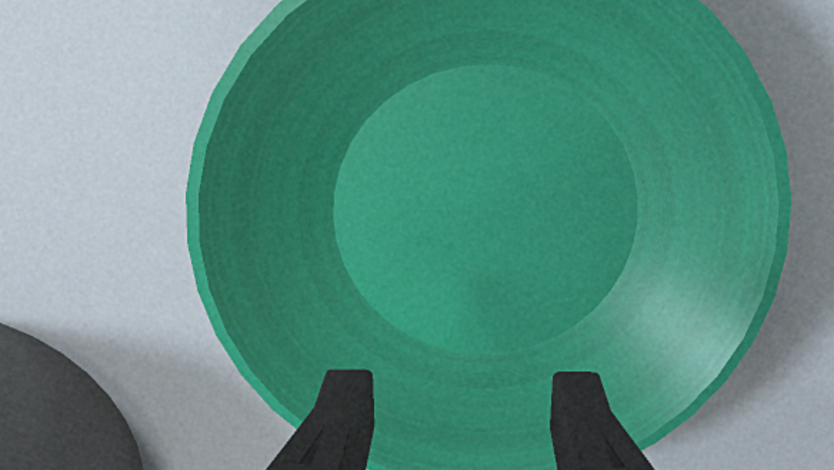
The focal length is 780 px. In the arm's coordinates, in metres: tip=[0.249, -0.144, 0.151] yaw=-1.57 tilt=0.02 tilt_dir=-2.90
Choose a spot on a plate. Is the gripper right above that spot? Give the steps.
Plate: at (489, 196)
Going straight down, the gripper lands at: (462, 215)
Error right in the picture ≈ 0.007 m
Error up in the picture ≈ 0.005 m
Picture right, in the arm's axes = (cos(yaw), sin(yaw)) = (cos(-1.57), sin(-1.57)) = (0.001, -1.000)
Picture up, in the arm's axes = (-sin(yaw), cos(yaw)) = (1.000, 0.001)
Move = error right · picture right + error up · picture up = 0.007 · (0.001, -1.000) + 0.005 · (1.000, 0.001) = (0.005, -0.007) m
New position = tip + move = (0.249, -0.144) + (0.005, -0.007) = (0.254, -0.151) m
Length of the move = √(0.005² + (-0.007)²) = 0.009 m
Lined up (within 0.02 m)? 0.009 < 0.02, so yes
